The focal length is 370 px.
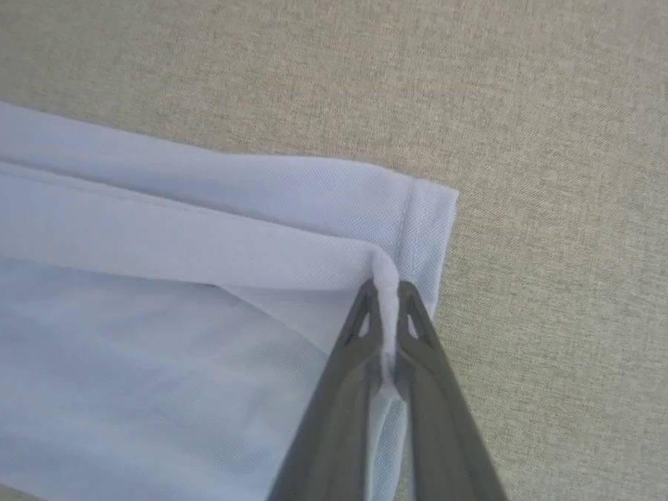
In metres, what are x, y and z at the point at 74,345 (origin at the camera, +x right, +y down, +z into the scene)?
(-0.100, 0.037, 0.152)

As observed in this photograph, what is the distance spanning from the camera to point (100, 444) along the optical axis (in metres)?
0.149

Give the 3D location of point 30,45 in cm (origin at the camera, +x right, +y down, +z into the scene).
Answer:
(-13.8, -9.3, 17.7)

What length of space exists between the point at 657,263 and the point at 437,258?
0.094 metres

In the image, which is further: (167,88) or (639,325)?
(167,88)

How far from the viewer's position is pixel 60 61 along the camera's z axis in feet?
0.570

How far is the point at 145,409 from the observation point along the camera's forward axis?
0.147 m

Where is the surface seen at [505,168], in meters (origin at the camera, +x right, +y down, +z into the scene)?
(0.071, -0.034, 0.146)

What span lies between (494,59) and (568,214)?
0.074 m

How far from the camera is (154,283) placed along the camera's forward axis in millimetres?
149

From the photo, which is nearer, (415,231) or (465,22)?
(415,231)

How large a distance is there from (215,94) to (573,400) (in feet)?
0.650

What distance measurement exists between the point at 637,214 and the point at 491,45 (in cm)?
9.6

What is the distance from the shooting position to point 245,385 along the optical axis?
142 millimetres

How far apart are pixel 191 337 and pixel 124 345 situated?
0.027 m

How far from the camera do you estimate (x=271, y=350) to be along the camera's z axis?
0.465ft

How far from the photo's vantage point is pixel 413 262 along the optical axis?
133 mm

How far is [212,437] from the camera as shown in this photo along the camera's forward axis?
14.3 centimetres

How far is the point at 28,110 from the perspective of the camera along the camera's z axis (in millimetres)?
172

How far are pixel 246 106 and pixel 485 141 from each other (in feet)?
0.334

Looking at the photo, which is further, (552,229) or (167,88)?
(167,88)
